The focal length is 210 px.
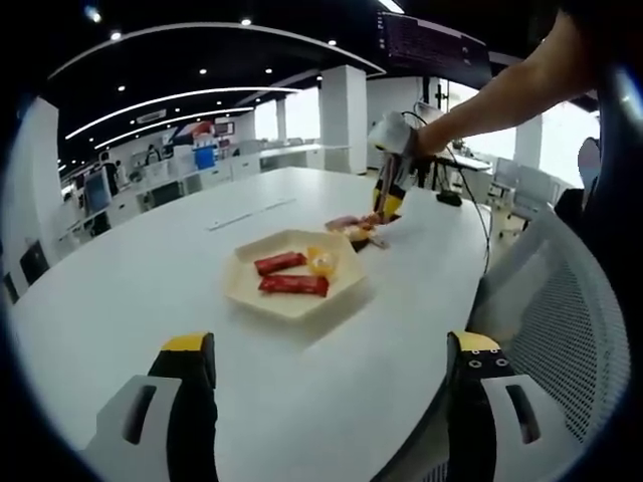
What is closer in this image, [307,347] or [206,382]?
[206,382]

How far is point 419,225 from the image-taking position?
48.8cm

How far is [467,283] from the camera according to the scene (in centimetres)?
28.9

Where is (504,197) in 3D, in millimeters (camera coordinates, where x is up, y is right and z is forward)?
(923, 3452, 3042)

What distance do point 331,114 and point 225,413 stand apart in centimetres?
471.2

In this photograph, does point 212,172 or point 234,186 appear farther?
point 212,172

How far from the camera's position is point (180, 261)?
1.219ft

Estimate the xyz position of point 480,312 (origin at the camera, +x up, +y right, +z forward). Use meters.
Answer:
(-0.100, 0.220, 0.240)

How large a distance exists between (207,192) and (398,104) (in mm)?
4732

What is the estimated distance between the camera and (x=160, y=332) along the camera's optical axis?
0.209 m

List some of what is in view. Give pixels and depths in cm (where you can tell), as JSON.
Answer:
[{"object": "tray", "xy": [244, 292], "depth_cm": 28.5}, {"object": "snacks", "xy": [356, 229], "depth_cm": 43.0}, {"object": "white mesh chair", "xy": [553, 302]}]

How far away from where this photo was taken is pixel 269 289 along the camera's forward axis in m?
0.286

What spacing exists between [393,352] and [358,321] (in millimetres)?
61

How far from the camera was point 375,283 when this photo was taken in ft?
1.015

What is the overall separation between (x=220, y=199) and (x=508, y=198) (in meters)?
4.615

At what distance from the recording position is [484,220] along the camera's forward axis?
515 millimetres

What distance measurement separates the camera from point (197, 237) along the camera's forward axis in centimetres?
47.0

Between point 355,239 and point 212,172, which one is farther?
point 212,172
